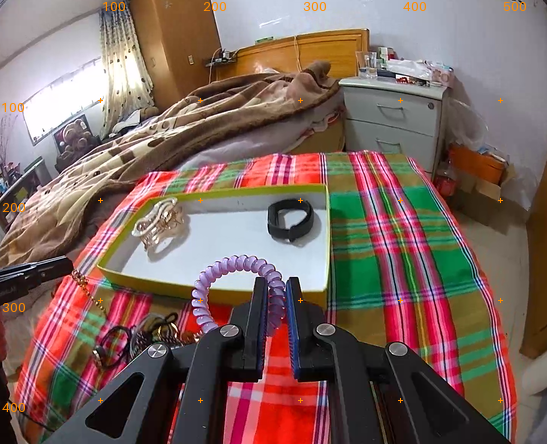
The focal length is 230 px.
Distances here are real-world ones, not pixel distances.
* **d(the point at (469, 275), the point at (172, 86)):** 226.6 cm.
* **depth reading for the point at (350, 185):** 32.4 cm.
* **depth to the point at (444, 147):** 78.6 cm.
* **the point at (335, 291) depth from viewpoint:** 20.1 cm.
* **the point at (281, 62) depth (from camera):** 130.9 cm.
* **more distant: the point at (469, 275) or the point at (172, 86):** The point at (172, 86).
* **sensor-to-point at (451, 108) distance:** 69.5 cm.
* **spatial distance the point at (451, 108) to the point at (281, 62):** 110.2 cm.
